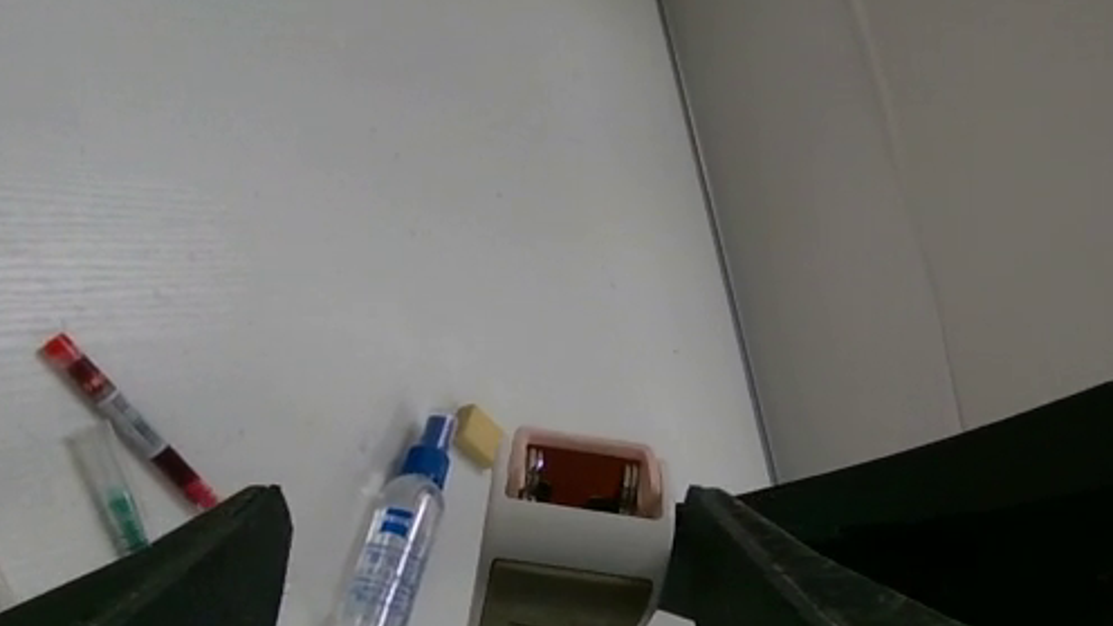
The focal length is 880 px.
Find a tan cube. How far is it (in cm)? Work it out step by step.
Location: (479, 431)
Endpoints: (474, 464), (481, 408)
Apparent size = sqrt((481 - 474)**2 + (464 - 408)**2) = 56 px
True size ~ 3.1 cm
Depth = focal length * true size / apparent size = 880 * 3.1 / 56 = 48.7 cm
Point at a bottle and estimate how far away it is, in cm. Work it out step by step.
Location: (387, 562)
Endpoints: (367, 525), (431, 546)
Apparent size = sqrt((431 - 367)**2 + (546 - 525)**2) = 67 px
True size ~ 3.2 cm
Depth = focal length * true size / apparent size = 880 * 3.2 / 67 = 42.0 cm
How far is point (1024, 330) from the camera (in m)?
0.71
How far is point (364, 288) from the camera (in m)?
0.46
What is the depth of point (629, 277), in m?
0.66
